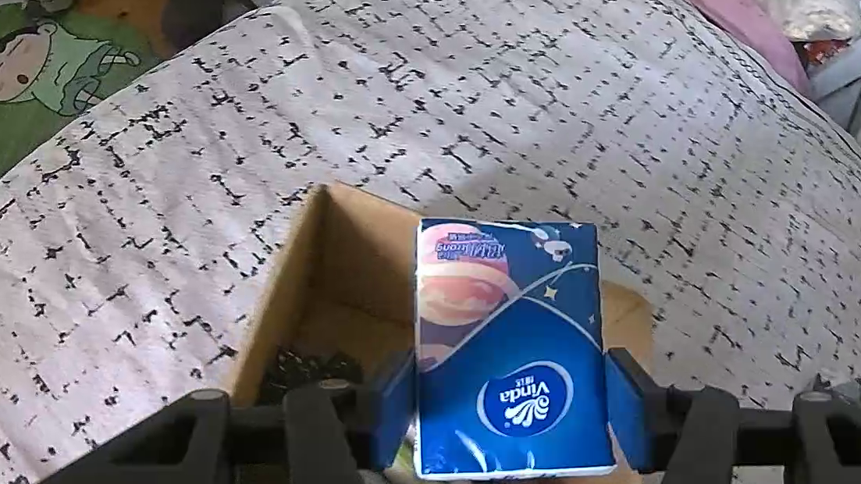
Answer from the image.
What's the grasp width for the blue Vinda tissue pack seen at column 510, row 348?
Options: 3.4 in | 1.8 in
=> 1.8 in
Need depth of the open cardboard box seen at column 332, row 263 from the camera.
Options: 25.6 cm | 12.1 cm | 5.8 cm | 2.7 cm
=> 25.6 cm
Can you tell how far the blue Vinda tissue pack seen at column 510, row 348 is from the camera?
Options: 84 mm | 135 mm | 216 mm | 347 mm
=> 135 mm
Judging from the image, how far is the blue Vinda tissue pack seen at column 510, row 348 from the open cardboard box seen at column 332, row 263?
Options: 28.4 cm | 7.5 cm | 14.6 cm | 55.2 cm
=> 14.6 cm
